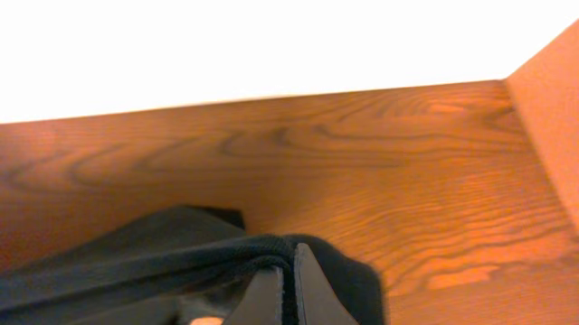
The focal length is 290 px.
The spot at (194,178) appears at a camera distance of 46.7 centimetres.
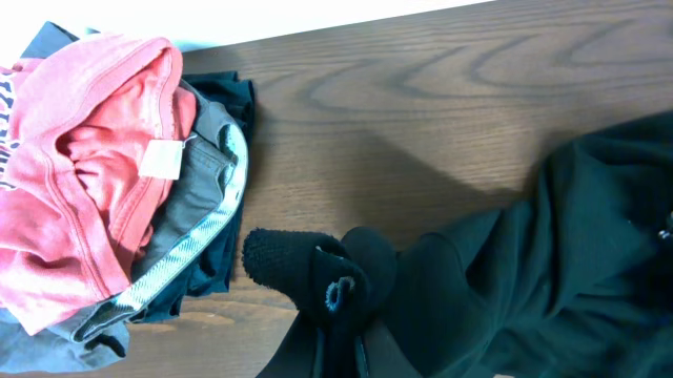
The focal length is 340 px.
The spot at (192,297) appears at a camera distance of 35.4 centimetres.
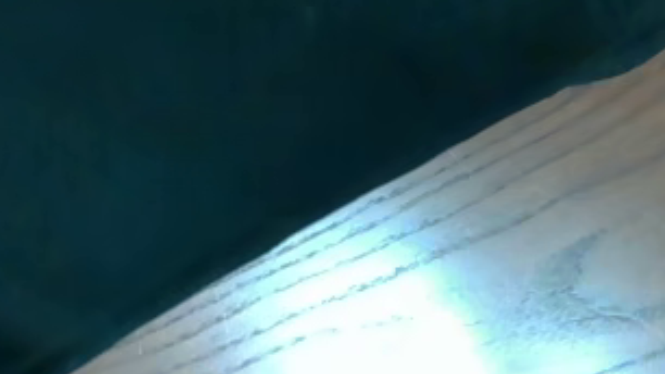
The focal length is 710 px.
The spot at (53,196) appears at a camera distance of 25.1 centimetres.
